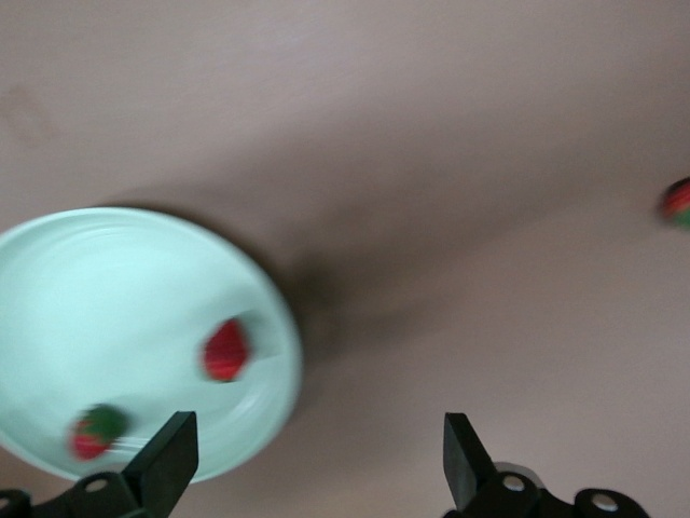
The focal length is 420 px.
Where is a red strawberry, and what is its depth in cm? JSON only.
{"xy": [226, 351], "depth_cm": 25.7}
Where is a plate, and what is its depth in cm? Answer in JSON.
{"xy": [115, 296], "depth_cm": 25.8}
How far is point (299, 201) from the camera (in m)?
0.255
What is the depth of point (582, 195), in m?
0.274
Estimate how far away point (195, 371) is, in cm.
28.1
